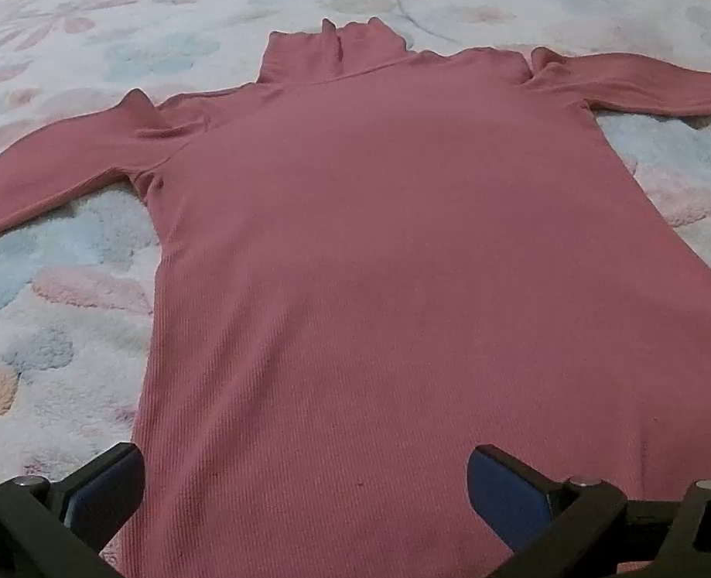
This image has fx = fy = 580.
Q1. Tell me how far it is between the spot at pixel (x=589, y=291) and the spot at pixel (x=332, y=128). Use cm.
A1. Roughly 25.7cm

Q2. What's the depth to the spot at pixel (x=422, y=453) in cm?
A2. Roughly 25.4cm

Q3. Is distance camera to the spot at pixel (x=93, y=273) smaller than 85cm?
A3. Yes

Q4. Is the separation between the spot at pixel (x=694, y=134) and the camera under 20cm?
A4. No

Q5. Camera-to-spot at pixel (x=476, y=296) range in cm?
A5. Roughly 31.9cm

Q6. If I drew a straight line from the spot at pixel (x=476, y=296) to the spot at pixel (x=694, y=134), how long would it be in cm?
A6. Roughly 35.0cm

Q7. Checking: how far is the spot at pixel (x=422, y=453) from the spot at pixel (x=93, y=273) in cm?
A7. Roughly 24.3cm

